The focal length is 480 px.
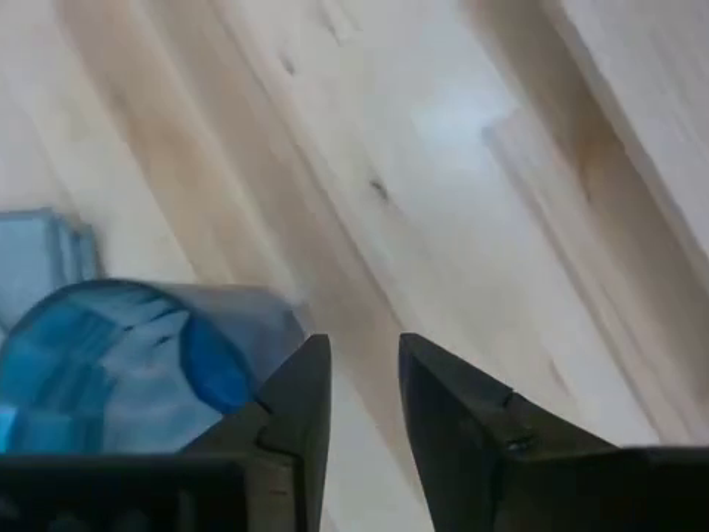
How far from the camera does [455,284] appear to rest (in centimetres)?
21.8

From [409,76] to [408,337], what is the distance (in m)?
0.151

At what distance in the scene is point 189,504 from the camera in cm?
3.5

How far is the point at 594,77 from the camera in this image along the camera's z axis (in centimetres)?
20.2

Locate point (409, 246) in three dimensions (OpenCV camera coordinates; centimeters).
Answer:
(2.5, -0.9, 22.0)

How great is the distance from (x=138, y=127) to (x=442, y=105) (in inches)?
5.86

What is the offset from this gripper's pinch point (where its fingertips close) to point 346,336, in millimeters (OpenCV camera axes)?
(-6, 14, 116)

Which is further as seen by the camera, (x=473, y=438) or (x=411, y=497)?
(x=411, y=497)

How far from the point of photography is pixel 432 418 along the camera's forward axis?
8.3 centimetres

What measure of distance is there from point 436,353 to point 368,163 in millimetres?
143

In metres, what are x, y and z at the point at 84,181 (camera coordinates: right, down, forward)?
(-0.140, -0.044, 0.239)

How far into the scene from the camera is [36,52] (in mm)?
239

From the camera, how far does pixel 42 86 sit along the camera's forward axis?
24.0 centimetres

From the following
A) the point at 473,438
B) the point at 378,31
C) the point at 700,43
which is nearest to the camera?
the point at 473,438

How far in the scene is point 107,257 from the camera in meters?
0.239

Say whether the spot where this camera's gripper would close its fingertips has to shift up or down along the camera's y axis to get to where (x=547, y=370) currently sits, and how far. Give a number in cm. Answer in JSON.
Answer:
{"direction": "down", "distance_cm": 2.6}

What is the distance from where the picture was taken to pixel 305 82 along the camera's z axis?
0.223 meters

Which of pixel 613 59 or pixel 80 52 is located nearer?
pixel 613 59

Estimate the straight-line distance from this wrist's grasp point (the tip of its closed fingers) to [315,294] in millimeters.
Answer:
119

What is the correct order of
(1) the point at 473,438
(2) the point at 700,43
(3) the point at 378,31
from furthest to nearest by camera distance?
(3) the point at 378,31, (2) the point at 700,43, (1) the point at 473,438

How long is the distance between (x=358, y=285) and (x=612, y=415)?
12.2 centimetres

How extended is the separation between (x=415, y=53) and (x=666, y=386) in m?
0.177

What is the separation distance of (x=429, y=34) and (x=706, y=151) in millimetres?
118

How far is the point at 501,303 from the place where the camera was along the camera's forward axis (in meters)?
0.216

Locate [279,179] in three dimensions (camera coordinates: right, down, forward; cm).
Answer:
(-3.6, -4.1, 22.6)

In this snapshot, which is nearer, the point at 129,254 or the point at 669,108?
the point at 669,108

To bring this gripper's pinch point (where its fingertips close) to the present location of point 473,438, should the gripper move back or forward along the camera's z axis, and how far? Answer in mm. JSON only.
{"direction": "back", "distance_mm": 43}
